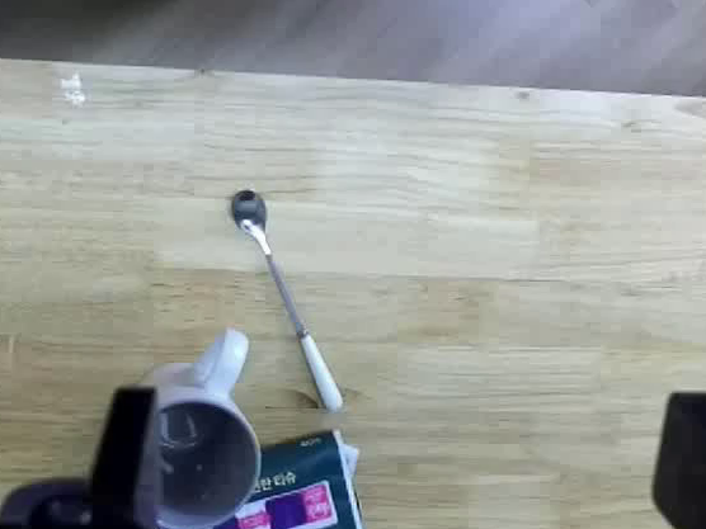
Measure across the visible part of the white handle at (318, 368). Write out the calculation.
Physical size ≈ 6.1 cm
Endpoints: (305, 335), (336, 410)
Size in pixels = √((336 - 305)² + (410 - 335)²) = 81 px
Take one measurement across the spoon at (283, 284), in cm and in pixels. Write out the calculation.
Physical size ≈ 17.5 cm
Endpoints: (239, 192), (342, 405)
Size in pixels = √((342 - 239)² + (405 - 192)²) = 237 px
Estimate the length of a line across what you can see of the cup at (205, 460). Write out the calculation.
Physical size ≈ 10.6 cm
Endpoints: (195, 361), (212, 524)
Size in pixels = √((212 - 195)² + (524 - 361)²) = 164 px
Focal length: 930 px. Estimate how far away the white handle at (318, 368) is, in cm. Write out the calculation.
Distance = focal length · physical size / size in pixels = 930 · 6.1 / 81 = 70.0 cm
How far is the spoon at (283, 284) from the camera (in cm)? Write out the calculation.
Distance = focal length · physical size / size in pixels = 930 · 17.5 / 237 = 68.7 cm
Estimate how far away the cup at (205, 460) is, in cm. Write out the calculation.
Distance = focal length · physical size / size in pixels = 930 · 10.6 / 164 = 60.1 cm
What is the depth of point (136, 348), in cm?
67.0
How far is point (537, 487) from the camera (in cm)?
72.8
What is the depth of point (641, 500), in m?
0.741
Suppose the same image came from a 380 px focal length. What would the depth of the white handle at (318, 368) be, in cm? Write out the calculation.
Distance = focal length · physical size / size in pixels = 380 · 6.1 / 81 = 28.6 cm
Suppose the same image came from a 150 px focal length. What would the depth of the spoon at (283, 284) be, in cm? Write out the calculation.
Distance = focal length · physical size / size in pixels = 150 · 17.5 / 237 = 11.1 cm
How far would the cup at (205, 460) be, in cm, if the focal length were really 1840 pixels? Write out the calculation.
Distance = focal length · physical size / size in pixels = 1840 · 10.6 / 164 = 118.9 cm
